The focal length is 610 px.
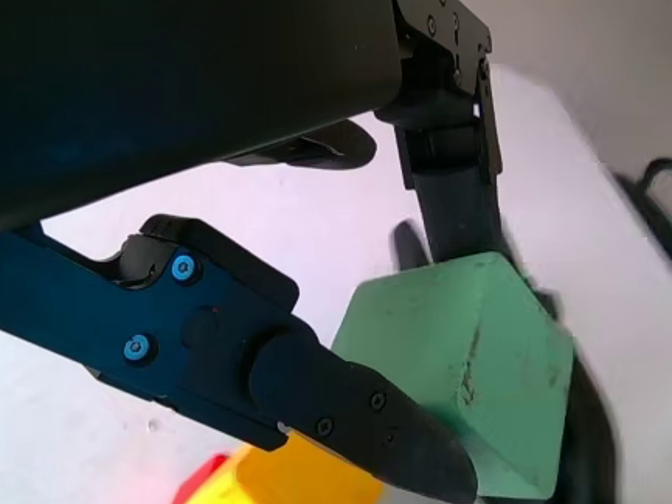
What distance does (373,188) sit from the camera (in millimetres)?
420

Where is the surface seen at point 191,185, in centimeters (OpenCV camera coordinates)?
(-8.1, -3.8, 34.1)

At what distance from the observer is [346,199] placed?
1.312 ft

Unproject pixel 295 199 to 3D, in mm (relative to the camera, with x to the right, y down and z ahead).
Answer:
(-25, -33, 377)

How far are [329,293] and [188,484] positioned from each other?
5.22 inches

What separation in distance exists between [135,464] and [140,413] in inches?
0.84

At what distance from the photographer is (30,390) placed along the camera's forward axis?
24.9 cm

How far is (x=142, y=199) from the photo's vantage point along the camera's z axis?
32.0cm

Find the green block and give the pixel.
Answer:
(472, 369)

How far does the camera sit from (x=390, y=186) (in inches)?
16.93

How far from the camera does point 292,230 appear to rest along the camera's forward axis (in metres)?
0.363

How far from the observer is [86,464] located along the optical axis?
24.8 centimetres

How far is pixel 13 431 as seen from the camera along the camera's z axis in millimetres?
239

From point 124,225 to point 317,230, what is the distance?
0.379 ft
